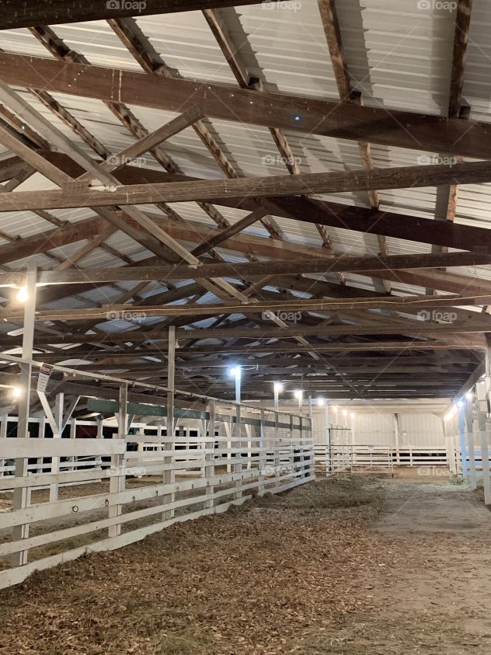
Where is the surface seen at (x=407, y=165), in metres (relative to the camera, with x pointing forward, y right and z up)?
(7.29, 1.80, 1.81)

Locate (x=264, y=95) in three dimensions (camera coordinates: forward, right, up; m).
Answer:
(6.14, 0.18, 2.19)

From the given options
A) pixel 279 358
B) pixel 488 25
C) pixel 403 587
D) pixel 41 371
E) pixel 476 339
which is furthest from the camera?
pixel 279 358

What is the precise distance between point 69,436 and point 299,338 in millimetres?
11888

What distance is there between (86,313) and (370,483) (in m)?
13.3

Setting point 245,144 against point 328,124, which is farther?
point 245,144

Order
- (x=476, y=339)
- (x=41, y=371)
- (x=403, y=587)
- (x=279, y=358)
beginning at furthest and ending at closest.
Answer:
(x=279, y=358)
(x=476, y=339)
(x=41, y=371)
(x=403, y=587)

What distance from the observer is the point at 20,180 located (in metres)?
9.00

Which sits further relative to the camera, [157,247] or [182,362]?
[182,362]

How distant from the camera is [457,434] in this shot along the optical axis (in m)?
29.4

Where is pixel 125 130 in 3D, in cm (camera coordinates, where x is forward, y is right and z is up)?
(821, -149, 246)

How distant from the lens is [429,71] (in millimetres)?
5155

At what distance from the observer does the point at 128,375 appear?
22680 mm

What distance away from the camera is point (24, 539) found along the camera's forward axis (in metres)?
7.08

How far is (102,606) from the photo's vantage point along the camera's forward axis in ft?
20.3

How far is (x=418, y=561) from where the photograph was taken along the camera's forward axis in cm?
851

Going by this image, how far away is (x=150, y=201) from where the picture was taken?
6660mm

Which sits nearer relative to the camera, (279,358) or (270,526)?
(270,526)

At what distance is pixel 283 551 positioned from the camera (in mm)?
9166

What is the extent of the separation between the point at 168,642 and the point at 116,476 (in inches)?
175

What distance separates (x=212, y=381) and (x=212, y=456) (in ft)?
41.2

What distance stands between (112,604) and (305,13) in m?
5.27

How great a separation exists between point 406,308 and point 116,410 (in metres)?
12.1
